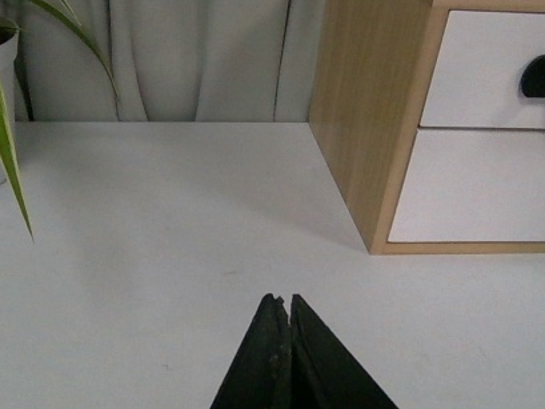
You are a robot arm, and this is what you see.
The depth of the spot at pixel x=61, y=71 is fifty-seven centimetres.
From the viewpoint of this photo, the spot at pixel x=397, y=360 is thirty-five centimetres away.
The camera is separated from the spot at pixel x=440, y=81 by thirty-six centimetres.
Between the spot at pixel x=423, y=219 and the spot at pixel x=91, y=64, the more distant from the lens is the spot at pixel x=91, y=64.
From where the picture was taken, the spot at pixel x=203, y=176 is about fifty-four centimetres away.
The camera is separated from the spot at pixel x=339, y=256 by forty-four centimetres.
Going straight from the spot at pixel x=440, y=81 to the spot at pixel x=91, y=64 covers thirty-eight centimetres.
